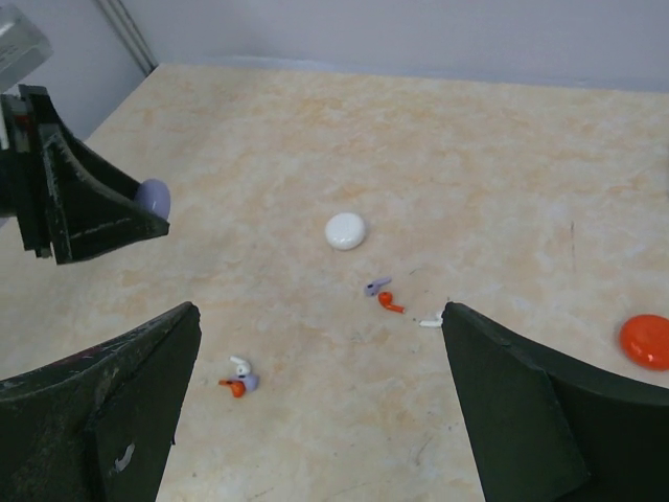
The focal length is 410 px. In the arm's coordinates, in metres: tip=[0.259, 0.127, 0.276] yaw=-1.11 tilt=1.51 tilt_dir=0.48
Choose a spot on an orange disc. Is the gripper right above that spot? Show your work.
Orange disc: pixel (644, 334)
Where the gripper would land: (395, 453)
Error right in the image ≈ 0.224 m
Error up in the image ≈ 0.080 m
Image right, in the arm's axes = (cos(yaw), sin(yaw)) = (cos(-1.11), sin(-1.11)) = (0.445, -0.896)
Image up, in the arm's axes = (-sin(yaw), cos(yaw)) = (0.896, 0.445)
Move = error right · image right + error up · image up = 0.224 · (0.445, -0.896) + 0.080 · (0.896, 0.445) = (0.171, -0.165) m
Target = tip + move = (0.259, 0.127) + (0.171, -0.165) = (0.430, -0.038) m
Length of the move = √(0.171² + (-0.165)²) = 0.238 m
Lined up (within 0.02 m)? 0.238 ≥ 0.02, so no
